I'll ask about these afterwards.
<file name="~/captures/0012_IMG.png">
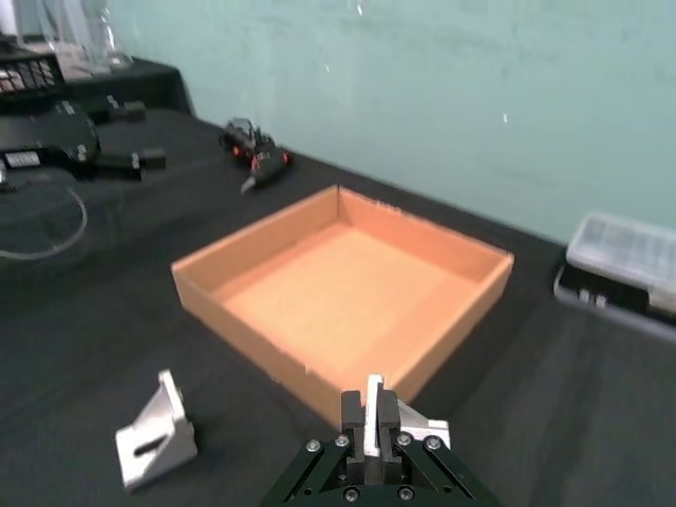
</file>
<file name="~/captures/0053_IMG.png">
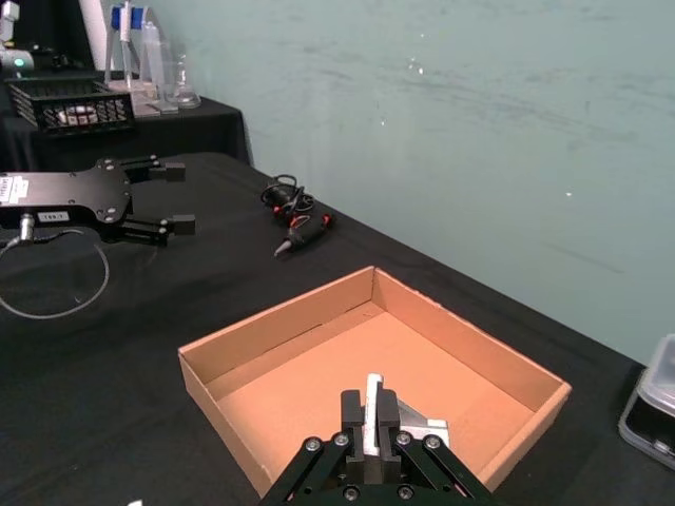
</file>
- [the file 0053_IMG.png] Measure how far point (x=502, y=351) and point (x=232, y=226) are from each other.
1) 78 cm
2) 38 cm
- 2
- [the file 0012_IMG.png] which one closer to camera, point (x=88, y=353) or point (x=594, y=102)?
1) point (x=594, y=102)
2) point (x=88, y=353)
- 2
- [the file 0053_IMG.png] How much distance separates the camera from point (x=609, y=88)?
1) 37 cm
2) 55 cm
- 2
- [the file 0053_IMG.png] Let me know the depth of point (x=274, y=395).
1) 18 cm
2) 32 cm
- 2
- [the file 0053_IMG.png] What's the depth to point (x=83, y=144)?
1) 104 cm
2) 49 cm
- 1
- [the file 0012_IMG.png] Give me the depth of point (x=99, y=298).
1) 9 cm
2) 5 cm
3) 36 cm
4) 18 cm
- 3
